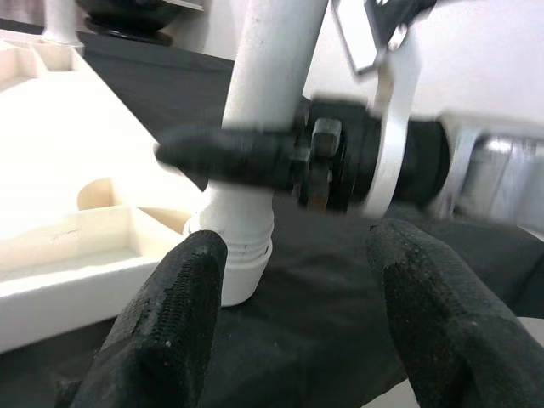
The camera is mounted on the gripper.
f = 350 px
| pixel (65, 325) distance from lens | 0.167 meters |
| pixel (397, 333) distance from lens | 0.075 meters |
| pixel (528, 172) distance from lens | 0.145 meters |
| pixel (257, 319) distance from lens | 0.218 meters |
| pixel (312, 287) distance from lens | 0.256 meters |
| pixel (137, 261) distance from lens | 0.171 meters |
